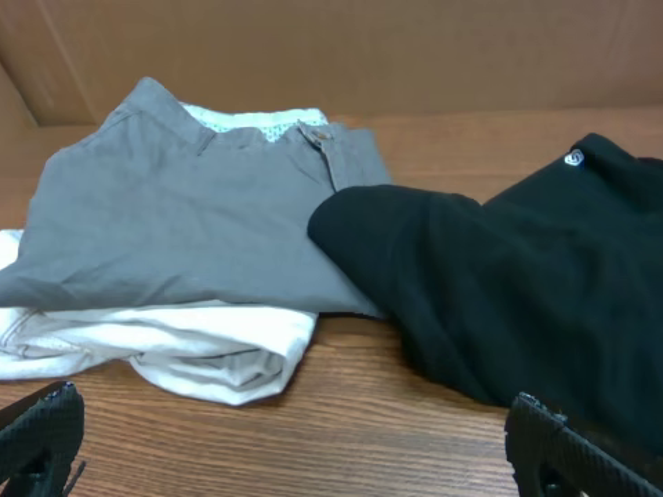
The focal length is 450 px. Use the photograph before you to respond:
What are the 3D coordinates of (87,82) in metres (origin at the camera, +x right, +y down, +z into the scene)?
(-0.343, -0.235, 0.605)

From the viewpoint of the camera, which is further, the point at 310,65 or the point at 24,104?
the point at 24,104

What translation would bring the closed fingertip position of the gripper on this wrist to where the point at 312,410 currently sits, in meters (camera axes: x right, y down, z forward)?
(-0.003, 0.061, 0.168)

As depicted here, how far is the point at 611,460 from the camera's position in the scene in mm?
68

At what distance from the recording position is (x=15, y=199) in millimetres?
488

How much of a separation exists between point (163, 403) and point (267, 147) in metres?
0.228

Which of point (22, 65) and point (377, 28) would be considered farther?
point (22, 65)

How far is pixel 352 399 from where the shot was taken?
0.268 meters

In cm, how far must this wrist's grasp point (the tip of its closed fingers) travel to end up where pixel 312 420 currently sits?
17.6

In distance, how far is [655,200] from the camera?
1.223 feet

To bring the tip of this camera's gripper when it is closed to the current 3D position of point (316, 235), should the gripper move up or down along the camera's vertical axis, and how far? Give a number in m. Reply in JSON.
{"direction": "up", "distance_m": 0.043}

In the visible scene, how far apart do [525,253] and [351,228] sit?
0.334 ft

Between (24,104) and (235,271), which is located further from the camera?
(24,104)

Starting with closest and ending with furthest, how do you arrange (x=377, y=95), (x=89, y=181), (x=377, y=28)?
(x=89, y=181)
(x=377, y=28)
(x=377, y=95)

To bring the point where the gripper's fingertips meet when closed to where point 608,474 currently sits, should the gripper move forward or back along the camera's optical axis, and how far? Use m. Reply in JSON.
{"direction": "back", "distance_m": 0.026}

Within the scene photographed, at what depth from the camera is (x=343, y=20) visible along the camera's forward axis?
1.708ft

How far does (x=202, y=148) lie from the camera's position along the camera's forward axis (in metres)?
0.396

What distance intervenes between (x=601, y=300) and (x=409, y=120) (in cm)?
36.6

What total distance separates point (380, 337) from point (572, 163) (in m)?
0.274

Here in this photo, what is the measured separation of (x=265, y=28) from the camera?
1.750ft

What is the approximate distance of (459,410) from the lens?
0.259 metres

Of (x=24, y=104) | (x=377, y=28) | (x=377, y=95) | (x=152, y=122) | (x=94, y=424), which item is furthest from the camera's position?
(x=24, y=104)

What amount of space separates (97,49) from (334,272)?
0.508m

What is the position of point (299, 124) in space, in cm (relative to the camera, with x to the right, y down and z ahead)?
(-3.0, -11.3, 41.1)

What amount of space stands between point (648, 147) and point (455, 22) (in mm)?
240

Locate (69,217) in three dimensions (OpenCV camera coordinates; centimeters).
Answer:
(-17.3, -2.1, 28.4)

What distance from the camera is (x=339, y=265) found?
0.938 feet
